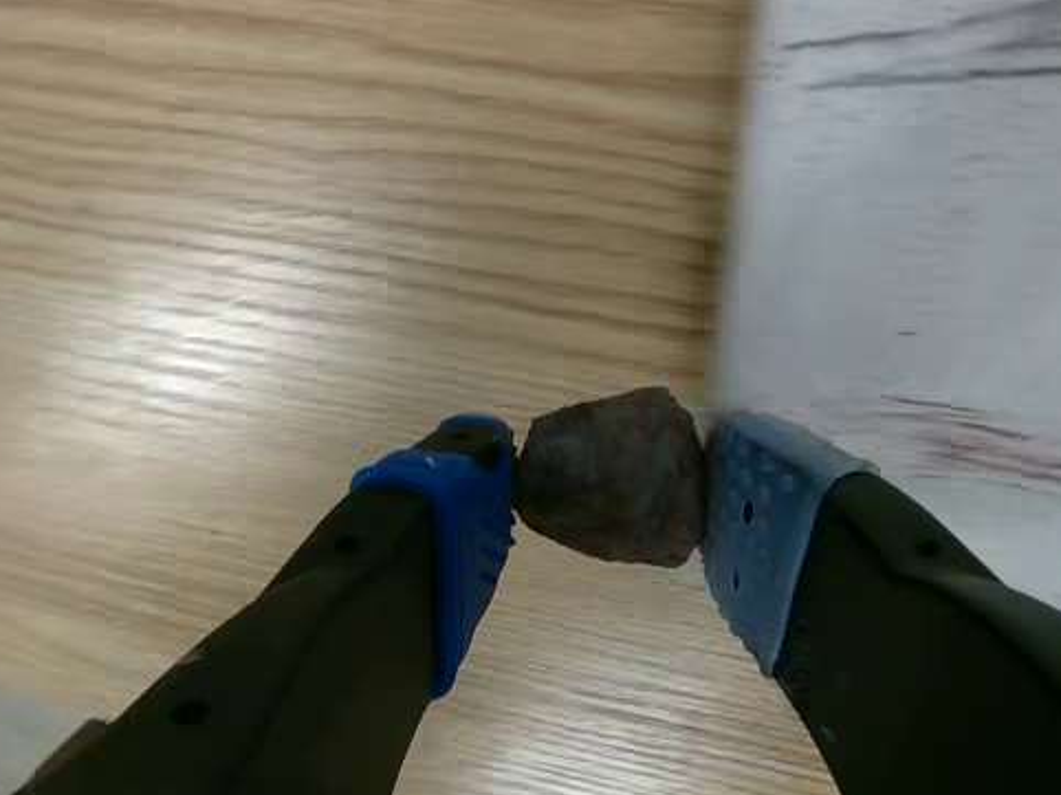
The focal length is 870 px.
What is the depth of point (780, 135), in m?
0.09
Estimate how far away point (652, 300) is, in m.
0.12
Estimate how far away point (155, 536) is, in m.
0.18
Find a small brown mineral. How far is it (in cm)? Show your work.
Location: (610, 467)
Endpoints: (518, 468), (704, 479)
Size in pixels = √((704 - 518)² + (479 - 468)²) = 186 px
Real size ≈ 2.9 cm
Distance from the camera = focal length · real size / size in pixels = 870 · 2.9 / 186 = 13.6 cm
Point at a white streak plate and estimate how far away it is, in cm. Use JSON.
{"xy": [993, 247], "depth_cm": 9.4}
